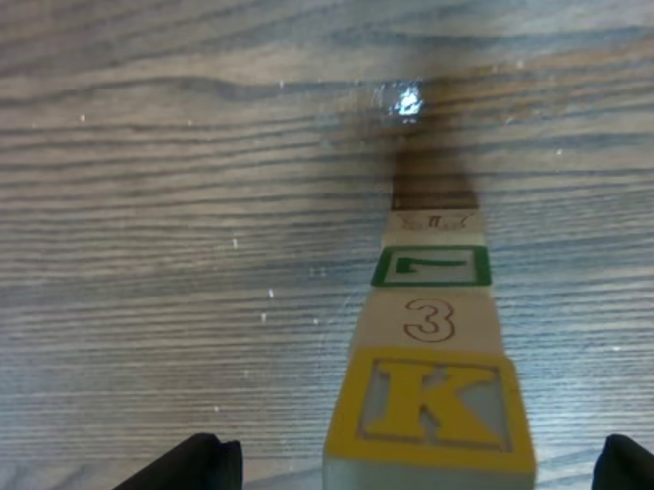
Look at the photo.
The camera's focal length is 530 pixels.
### What's the vertical misalignment between the gripper heading and the cream lettered wooden cube @ (x=430, y=463), seen in the wrist cam (cm)? Use signs: + is up.
1.5

### How far should you strafe to line up with the cream lettered wooden cube @ (x=430, y=463) (cm)? Positive means right.
0.6

